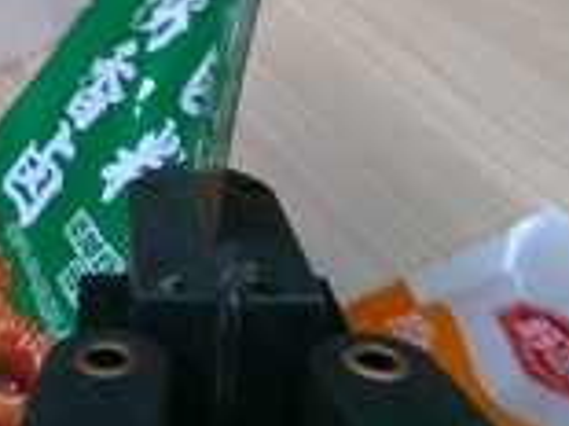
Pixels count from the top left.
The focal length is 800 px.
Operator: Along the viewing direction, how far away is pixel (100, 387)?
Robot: Approximately 6.4 cm
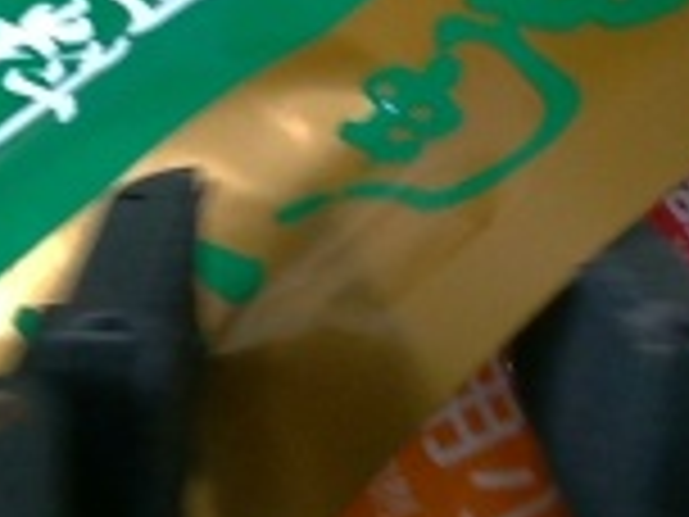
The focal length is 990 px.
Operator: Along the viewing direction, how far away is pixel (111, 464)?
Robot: Approximately 7.5 cm
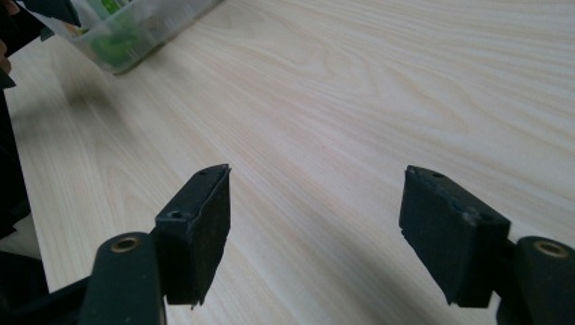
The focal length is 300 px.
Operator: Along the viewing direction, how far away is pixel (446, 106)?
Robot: Approximately 17.0 cm
